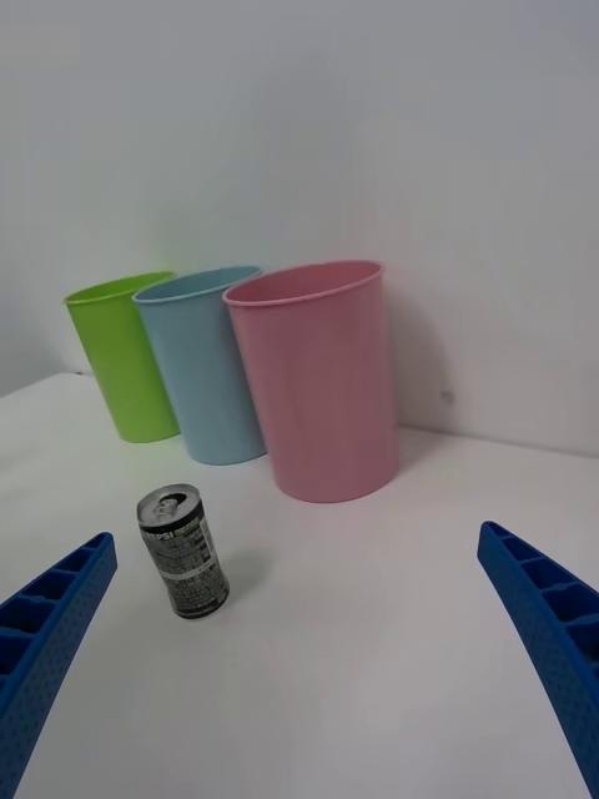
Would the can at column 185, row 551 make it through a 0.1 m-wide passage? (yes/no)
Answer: Yes
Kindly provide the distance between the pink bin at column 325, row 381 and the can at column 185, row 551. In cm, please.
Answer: That's roughly 19.5 cm.
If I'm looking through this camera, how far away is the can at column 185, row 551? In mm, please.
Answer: Somewhere near 380 mm.
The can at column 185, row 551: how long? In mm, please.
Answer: That's around 112 mm.
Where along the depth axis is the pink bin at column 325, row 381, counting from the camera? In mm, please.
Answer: Its depth is about 462 mm.
